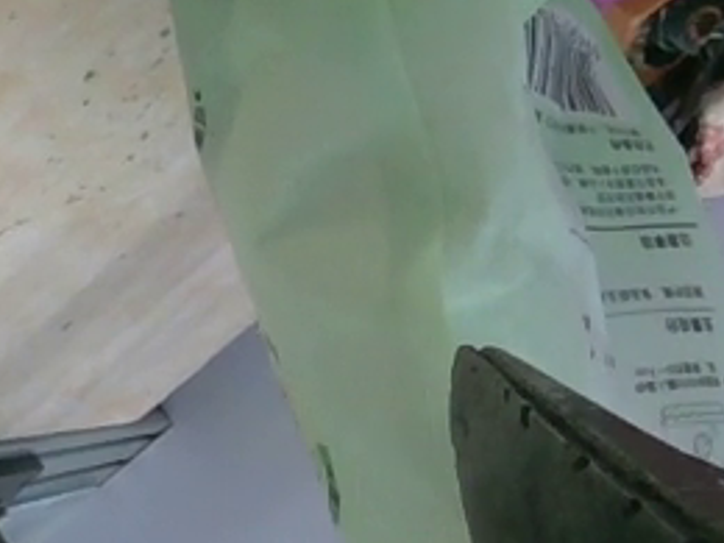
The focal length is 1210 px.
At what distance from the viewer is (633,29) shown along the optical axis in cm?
54.9

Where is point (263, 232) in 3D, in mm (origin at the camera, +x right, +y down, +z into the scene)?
(-19, -7, 225)

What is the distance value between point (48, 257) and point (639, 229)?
0.196m

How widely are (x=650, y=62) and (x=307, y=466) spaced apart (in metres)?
0.388

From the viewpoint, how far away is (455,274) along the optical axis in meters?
0.209

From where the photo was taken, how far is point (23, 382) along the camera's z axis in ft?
1.714

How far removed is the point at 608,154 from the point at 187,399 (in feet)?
1.899

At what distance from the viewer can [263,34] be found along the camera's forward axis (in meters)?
0.224

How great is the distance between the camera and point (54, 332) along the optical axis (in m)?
0.494

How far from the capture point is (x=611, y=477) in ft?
0.340

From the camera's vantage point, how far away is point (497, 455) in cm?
13.1

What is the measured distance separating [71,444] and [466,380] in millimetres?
589

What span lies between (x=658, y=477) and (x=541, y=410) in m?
0.018

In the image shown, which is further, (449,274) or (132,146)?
(132,146)

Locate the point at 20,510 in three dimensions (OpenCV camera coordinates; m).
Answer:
(-0.226, 0.160, 0.779)

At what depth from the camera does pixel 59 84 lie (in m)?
0.311

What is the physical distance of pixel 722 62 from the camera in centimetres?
71.1

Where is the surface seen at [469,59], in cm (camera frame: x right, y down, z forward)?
(1.8, -3.7, 21.8)

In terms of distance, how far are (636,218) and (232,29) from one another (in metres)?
0.149
